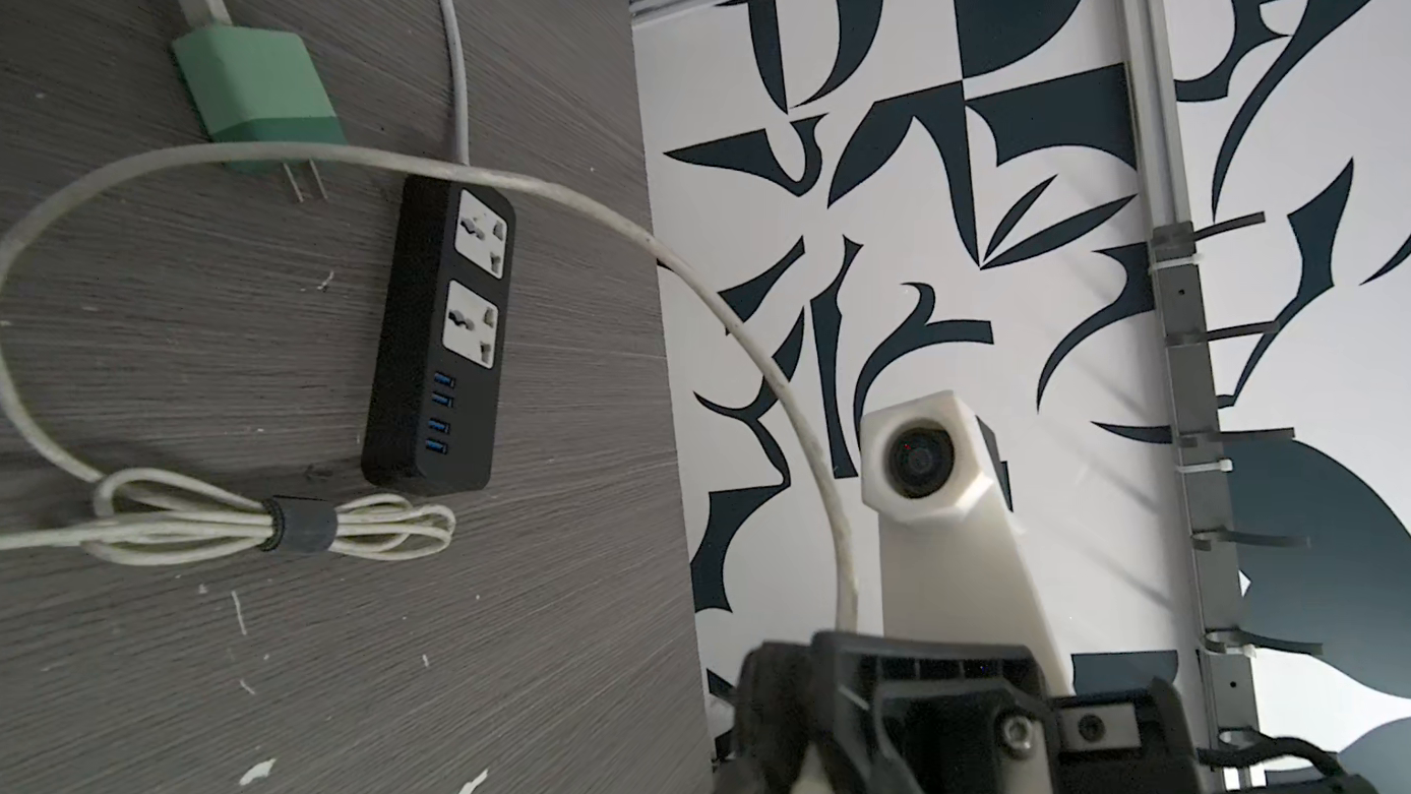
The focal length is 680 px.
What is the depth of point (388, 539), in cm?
32.6
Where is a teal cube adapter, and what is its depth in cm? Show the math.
Pixel: (252, 80)
Edge pixels: (258, 140), (260, 29)
Apparent size = sqrt((260 - 258)^2 + (140 - 29)^2) = 111 px
Real size: about 4.1 cm
Depth = focal length * real size / apparent size = 680 * 4.1 / 111 = 25.1 cm
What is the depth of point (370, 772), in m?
0.307
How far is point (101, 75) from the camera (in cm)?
23.6
